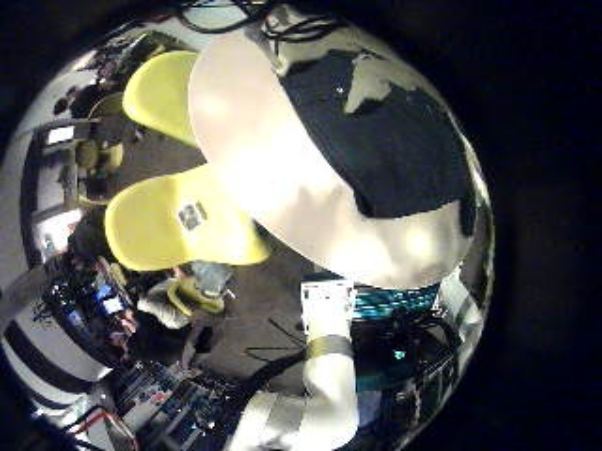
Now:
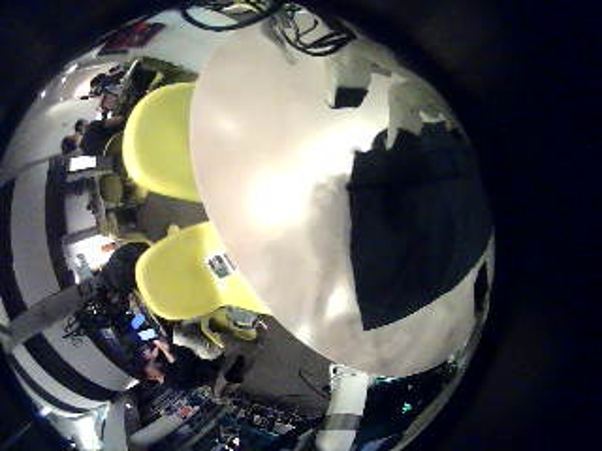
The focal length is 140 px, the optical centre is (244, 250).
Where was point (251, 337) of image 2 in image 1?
[218, 308]
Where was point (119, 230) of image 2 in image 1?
[89, 199]
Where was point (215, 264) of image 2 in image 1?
[186, 215]
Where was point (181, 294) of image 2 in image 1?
[149, 243]
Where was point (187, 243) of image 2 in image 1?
[159, 191]
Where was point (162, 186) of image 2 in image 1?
[153, 120]
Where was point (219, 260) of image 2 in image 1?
[190, 210]
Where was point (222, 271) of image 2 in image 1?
[193, 221]
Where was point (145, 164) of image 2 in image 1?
[143, 102]
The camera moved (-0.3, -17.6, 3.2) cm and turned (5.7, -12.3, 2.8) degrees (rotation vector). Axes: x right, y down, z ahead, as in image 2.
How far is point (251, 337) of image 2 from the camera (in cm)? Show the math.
In image 1: (218, 308)
Lens distortion: too large to triangulate
Depth ≈ 147.9 cm
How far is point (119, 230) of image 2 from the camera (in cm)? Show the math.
In image 1: (89, 199)
Lens distortion: too large to triangulate
Depth ≈ 246.4 cm
